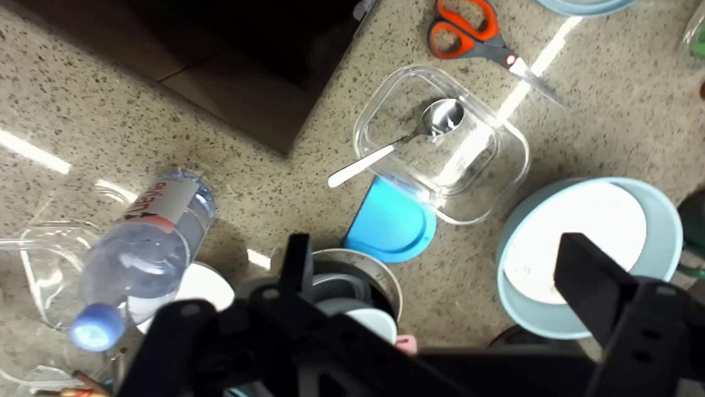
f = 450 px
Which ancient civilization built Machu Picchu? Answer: Machu Picchu was built by the Inca civilization.
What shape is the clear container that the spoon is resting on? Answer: It is a rectangle with rounded corners.
What's the camera's distance to point 454,331 (centimeters)? No need to be exact. Answer: 67
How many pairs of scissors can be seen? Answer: There is one pair of scissors.
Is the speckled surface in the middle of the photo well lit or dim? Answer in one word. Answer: Well-lit
